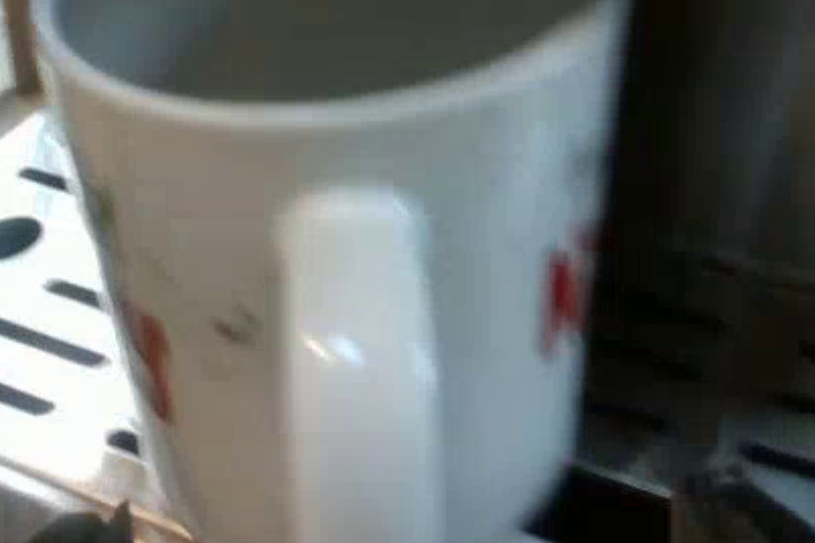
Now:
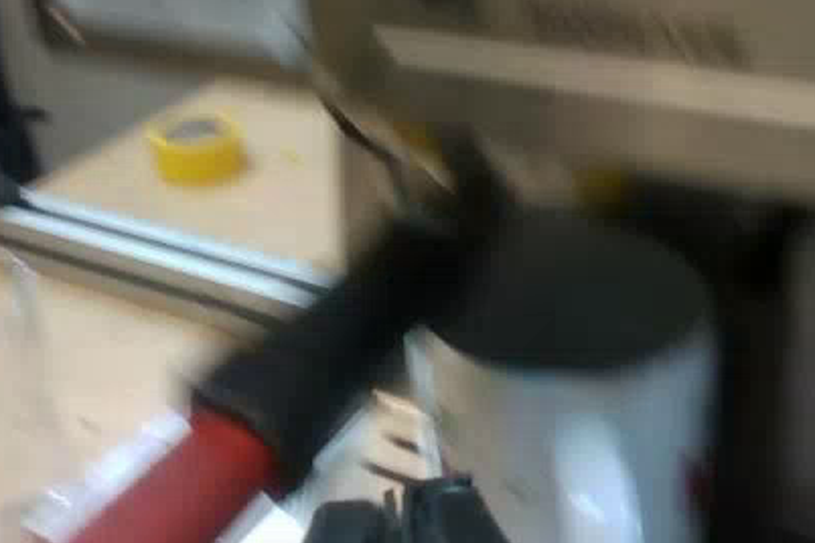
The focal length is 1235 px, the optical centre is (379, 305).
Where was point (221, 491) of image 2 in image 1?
out of view
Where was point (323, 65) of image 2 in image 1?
out of view
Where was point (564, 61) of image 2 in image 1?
out of view
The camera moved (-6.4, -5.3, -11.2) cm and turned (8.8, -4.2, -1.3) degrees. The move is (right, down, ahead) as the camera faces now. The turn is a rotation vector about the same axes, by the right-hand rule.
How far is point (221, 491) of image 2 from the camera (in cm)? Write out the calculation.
In image 1: out of view, so can't triangulate
Depth ≈ 22.9 cm
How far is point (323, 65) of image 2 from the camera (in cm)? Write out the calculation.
In image 1: out of view, so can't triangulate
Depth ≈ 25.1 cm
